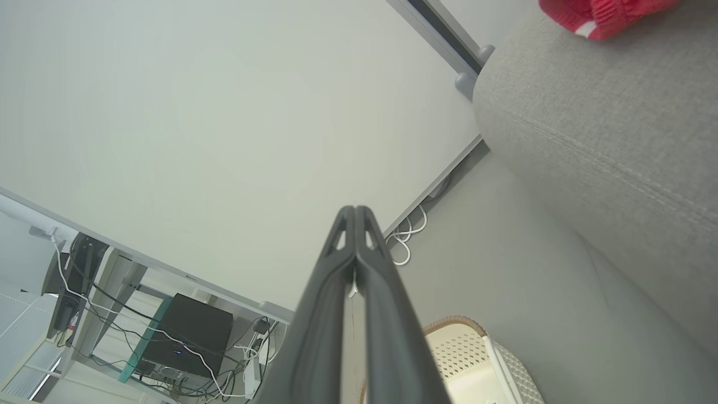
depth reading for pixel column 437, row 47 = 63.8 cm
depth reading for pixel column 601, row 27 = 18.4 cm
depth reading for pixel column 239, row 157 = 72.1 cm
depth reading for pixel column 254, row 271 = 92.2 cm
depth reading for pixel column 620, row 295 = 40.3 cm
